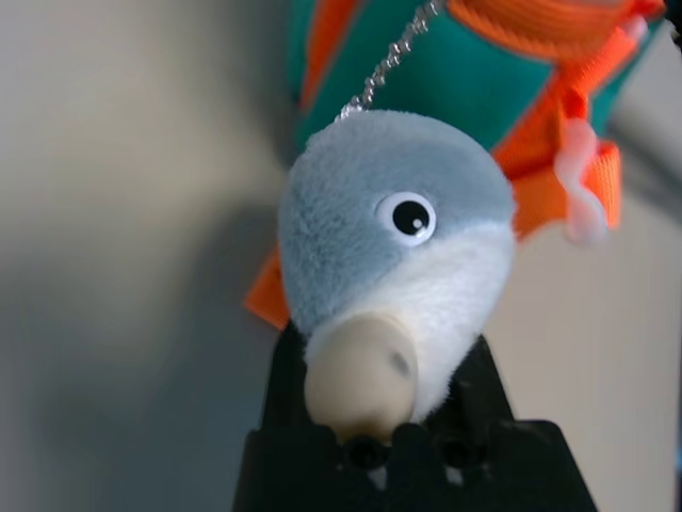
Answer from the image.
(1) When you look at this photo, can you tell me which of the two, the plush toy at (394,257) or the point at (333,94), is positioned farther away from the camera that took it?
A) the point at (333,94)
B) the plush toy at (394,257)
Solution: A)
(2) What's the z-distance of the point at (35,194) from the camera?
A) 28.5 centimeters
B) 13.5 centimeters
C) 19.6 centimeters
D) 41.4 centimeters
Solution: B)
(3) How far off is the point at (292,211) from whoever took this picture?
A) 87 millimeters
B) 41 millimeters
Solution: A)
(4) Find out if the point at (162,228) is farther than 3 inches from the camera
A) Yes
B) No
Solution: A)
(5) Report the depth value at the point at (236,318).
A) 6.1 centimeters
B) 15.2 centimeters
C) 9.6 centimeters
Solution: B)
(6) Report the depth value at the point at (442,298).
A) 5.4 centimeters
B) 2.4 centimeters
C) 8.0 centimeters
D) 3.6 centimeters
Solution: C)
